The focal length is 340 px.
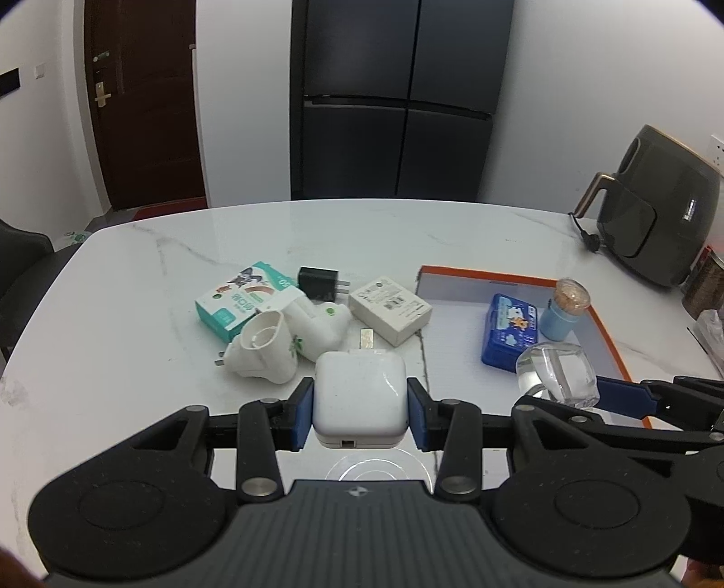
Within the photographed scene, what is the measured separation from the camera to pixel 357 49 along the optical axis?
93.1cm

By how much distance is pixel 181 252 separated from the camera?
0.445 m

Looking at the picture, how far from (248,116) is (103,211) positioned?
61.36 inches

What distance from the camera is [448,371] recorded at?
32.5 centimetres

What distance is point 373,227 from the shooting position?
521mm

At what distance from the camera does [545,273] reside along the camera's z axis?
0.472 m

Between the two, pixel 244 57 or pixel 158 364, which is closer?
pixel 158 364

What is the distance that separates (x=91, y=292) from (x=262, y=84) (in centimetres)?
94.2

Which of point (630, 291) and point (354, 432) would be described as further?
point (630, 291)

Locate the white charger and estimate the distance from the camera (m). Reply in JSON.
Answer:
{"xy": [359, 398], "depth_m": 0.128}

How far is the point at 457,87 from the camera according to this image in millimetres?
1076

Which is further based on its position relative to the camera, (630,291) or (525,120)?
(525,120)

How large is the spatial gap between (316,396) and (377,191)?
132.9 cm

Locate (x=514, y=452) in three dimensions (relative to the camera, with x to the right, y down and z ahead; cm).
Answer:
(4.2, 3.9, 8.0)

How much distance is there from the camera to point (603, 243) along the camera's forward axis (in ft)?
1.836

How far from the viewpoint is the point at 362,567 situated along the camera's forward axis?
0.040m

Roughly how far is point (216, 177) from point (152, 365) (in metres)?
1.062

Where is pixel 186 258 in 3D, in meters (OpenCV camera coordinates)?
(-0.248, -0.072, 0.432)
